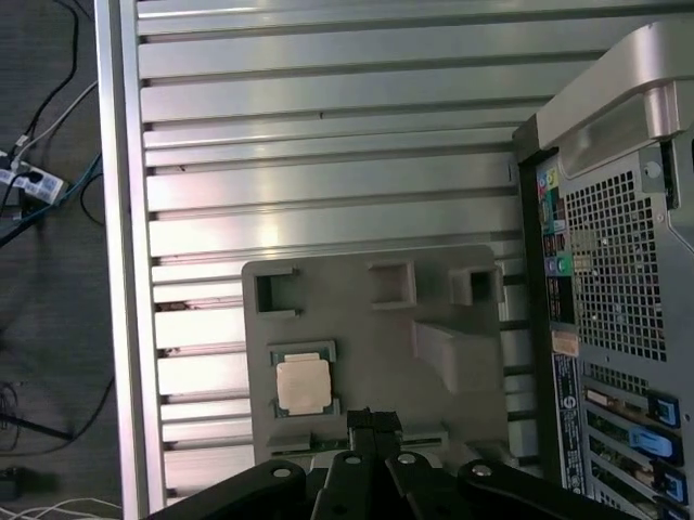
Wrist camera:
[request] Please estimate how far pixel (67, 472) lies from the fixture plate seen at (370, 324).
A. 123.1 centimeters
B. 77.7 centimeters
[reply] A. 123.1 centimeters
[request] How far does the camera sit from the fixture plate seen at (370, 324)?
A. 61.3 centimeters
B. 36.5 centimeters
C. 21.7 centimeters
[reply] B. 36.5 centimeters
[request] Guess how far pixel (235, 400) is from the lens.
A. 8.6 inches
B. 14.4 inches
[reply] B. 14.4 inches
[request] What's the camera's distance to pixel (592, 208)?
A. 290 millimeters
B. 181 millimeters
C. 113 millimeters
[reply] A. 290 millimeters
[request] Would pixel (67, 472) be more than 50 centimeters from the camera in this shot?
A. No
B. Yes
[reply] B. Yes
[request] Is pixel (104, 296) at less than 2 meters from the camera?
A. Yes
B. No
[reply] A. Yes
